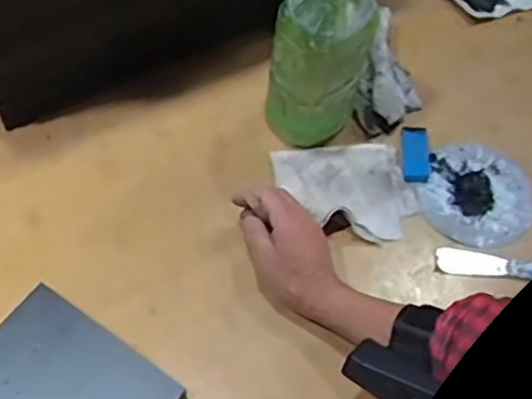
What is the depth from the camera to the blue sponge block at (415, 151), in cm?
69.1
